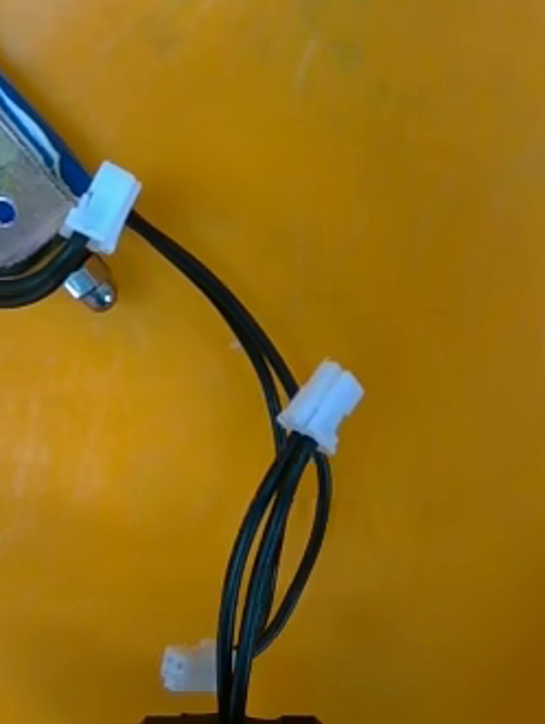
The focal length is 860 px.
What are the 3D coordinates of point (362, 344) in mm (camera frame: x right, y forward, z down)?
(12, 117, -2)

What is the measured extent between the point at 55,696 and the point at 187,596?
0.099 feet

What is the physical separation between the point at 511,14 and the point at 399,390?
0.05m

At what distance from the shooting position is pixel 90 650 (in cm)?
13.7

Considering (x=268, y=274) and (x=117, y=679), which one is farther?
(x=117, y=679)

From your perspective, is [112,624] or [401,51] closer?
[401,51]

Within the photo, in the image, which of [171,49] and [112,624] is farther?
[112,624]

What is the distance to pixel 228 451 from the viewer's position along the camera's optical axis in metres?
0.12

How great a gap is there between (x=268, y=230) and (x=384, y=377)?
2.7cm

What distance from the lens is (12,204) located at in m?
0.09

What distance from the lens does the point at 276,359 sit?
115 mm

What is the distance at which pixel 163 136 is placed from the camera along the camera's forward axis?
0.337ft

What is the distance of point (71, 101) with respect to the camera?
0.10 metres

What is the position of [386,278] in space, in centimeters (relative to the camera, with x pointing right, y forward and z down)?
(1.5, 11.3, -1.1)

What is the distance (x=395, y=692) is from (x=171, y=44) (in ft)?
0.35

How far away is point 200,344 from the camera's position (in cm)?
11.5

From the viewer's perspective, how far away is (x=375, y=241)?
111mm

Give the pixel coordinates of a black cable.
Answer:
(239, 655)
